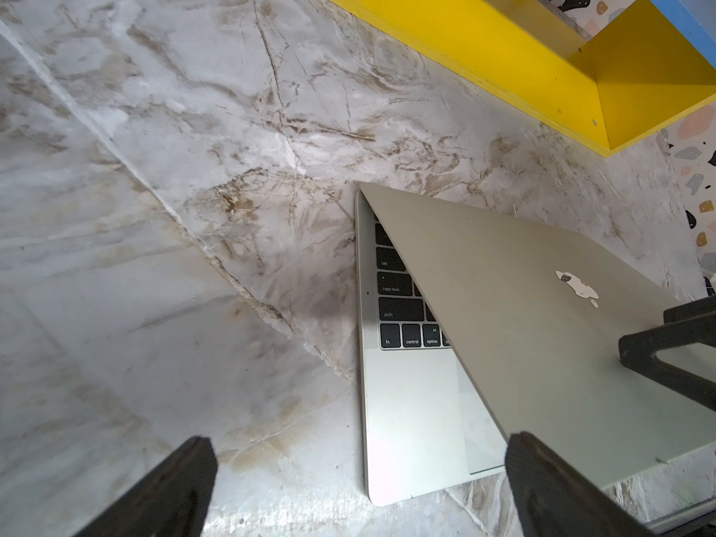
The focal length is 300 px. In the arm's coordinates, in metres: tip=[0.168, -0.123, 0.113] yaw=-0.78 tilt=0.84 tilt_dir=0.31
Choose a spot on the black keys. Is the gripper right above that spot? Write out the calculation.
Black keys: at (395, 304)
Spot straight below the gripper: (285, 409)
Gap right in the image ~ 0.077 m
Gap up in the image ~ 0.065 m
Image right, in the arm's axes = (cos(yaw), sin(yaw)) = (cos(-0.78), sin(-0.78)) = (0.711, -0.703)
Image up, in the arm's axes = (-sin(yaw), cos(yaw)) = (0.703, 0.711)
Move = gap right * image right + gap up * image up = 0.077 * (0.711, -0.703) + 0.065 * (0.703, 0.711) = (0.100, -0.008) m
New position = tip + move = (0.168, -0.123) + (0.100, -0.008) = (0.268, -0.131) m
Distance to move = sqrt(0.100**2 + (-0.008)**2) = 0.100 m
Lined up (within 0.02 m)? 0.100 >= 0.02, so no
